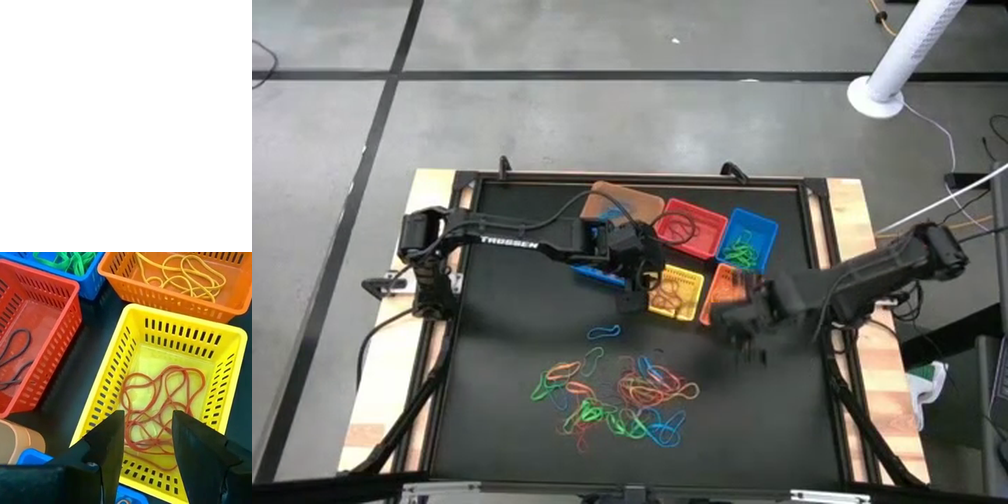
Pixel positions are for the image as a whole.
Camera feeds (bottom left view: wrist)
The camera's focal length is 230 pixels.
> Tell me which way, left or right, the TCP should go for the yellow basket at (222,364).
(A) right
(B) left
A
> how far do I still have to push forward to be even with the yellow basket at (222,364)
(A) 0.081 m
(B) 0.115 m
B
